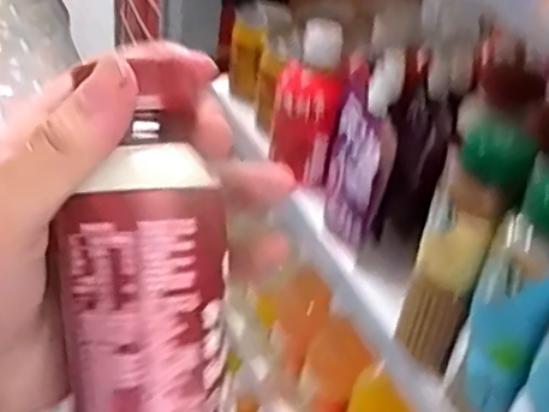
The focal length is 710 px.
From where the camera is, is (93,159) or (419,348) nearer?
(93,159)

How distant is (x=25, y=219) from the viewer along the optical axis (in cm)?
19.8

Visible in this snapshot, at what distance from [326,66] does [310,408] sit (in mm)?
326

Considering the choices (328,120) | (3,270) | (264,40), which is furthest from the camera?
(264,40)

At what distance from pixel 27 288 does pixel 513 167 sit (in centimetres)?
28.4

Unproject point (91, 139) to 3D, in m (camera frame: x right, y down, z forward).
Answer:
(-0.053, -0.019, 0.205)

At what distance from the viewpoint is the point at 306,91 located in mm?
616

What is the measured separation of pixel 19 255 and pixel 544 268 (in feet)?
0.90

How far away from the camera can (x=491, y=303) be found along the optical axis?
403mm

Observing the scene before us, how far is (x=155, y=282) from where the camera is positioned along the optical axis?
20.8 cm

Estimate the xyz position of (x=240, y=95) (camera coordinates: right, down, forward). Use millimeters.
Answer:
(-36, -118, 763)

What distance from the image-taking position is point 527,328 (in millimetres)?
386

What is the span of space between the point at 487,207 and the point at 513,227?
30mm

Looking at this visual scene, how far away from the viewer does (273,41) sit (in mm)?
712

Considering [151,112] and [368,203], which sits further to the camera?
[368,203]

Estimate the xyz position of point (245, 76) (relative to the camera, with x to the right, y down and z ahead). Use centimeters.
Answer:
(-3.0, -13.4, 73.9)

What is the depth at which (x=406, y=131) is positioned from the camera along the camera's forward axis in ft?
1.96

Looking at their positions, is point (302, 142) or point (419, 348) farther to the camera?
point (302, 142)

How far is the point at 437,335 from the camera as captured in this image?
461 mm

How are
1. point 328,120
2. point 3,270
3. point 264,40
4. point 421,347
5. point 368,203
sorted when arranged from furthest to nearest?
point 264,40
point 328,120
point 368,203
point 421,347
point 3,270

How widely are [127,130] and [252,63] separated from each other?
0.53 meters

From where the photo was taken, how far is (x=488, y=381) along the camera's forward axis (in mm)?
419
